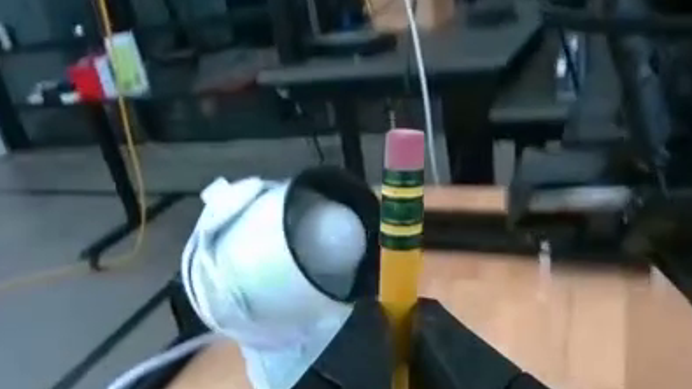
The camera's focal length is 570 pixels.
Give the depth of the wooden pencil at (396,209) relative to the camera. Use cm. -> 9.9
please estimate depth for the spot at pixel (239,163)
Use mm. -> 3608
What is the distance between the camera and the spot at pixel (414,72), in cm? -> 91.6
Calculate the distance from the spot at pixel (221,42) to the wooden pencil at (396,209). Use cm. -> 375.4
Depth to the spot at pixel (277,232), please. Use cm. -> 39.7
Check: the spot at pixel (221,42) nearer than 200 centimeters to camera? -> No
